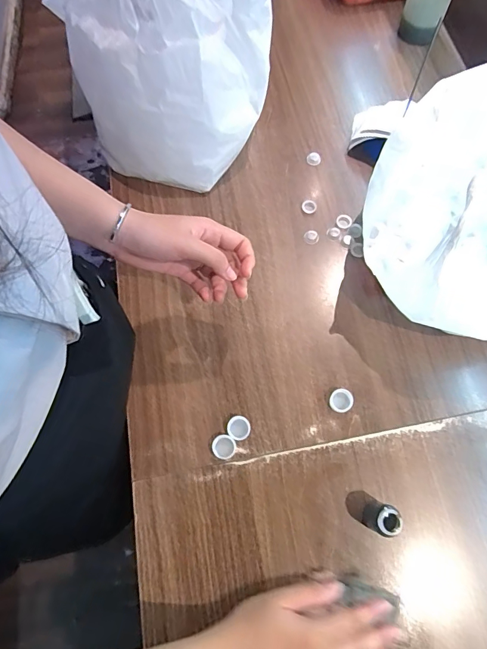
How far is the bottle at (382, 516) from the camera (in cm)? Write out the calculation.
Endpoints: (361, 519), (402, 519)
Physical size ≈ 4.1 cm
Size in pixels = 402 − 361 = 41 px
Focal length ≈ 410 px
Distance from the camera = focal length × physical size ÷ size in pixels = 410 × 4.1 ÷ 41 = 41.0 cm
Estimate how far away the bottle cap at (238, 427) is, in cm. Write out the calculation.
Endpoints: (238, 415), (238, 441)
Physical size ≈ 3.1 cm
Size in pixels = 441 − 415 = 26 px
Distance from the camera = focal length × physical size ÷ size in pixels = 410 × 3.1 ÷ 26 = 48.9 cm
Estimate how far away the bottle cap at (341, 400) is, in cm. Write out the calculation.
Endpoints: (328, 401), (354, 401)
Physical size ≈ 3.1 cm
Size in pixels = 354 − 328 = 26 px
Distance from the camera = focal length × physical size ÷ size in pixels = 410 × 3.1 ÷ 26 = 48.9 cm
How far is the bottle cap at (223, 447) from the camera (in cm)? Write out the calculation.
Endpoints: (223, 433), (223, 460)
Physical size ≈ 3.1 cm
Size in pixels = 460 − 433 = 27 px
Distance from the camera = focal length × physical size ÷ size in pixels = 410 × 3.1 ÷ 27 = 47.1 cm
